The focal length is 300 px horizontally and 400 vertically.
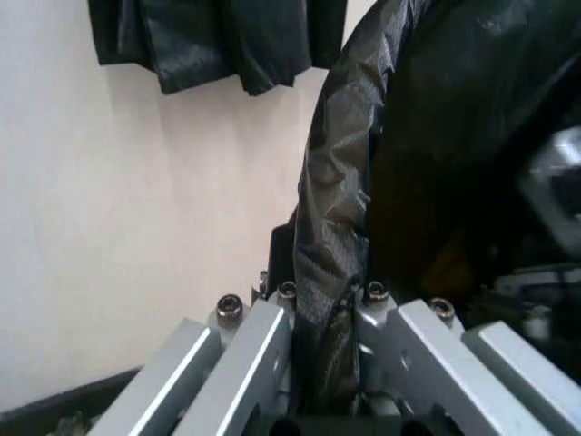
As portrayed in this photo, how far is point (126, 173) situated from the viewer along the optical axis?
369 mm

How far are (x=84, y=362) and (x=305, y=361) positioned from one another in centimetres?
47.9

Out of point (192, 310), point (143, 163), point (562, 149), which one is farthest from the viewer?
point (192, 310)

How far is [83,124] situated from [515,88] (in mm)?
397

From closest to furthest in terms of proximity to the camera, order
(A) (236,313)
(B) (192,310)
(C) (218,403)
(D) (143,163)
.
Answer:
(C) (218,403) → (A) (236,313) → (D) (143,163) → (B) (192,310)

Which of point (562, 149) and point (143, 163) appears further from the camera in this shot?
point (143, 163)

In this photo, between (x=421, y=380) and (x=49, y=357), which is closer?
(x=421, y=380)

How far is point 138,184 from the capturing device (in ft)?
1.25

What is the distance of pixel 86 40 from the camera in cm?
30.5

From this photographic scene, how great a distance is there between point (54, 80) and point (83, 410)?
14.51 inches

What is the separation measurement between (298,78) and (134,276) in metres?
0.32

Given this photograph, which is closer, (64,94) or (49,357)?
(64,94)

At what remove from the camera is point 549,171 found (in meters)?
0.15

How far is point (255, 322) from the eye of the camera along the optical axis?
0.267 feet

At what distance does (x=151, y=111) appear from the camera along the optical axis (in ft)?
1.18

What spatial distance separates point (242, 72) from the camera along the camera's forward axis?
13.46 inches

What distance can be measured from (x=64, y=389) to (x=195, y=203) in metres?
0.29

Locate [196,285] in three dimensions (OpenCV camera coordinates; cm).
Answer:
(-14.7, 7.9, 46.8)

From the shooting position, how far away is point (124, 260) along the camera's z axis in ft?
1.33

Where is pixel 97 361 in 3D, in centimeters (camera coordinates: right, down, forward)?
(-29.0, 16.2, 44.2)

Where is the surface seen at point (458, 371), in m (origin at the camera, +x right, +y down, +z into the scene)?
(0.036, 0.024, 0.062)

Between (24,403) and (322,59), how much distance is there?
0.56m

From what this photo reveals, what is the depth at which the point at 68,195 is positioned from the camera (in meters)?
0.35
